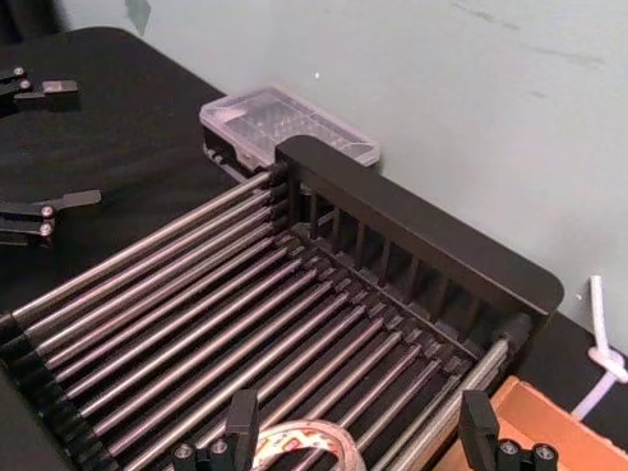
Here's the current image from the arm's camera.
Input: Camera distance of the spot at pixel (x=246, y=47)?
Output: 53.0 centimetres
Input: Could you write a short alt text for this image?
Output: Robot grippers around a black rack with metal rods, with a roll of tape in the foreground and a clear-lidded box behind.
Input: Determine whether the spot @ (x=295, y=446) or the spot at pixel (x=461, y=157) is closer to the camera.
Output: the spot @ (x=295, y=446)
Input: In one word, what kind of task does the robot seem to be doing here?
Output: Grasping
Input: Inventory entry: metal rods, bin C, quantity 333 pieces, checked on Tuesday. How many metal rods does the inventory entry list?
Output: The entry lists 333 pieces.
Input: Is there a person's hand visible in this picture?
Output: No, there isn't one.
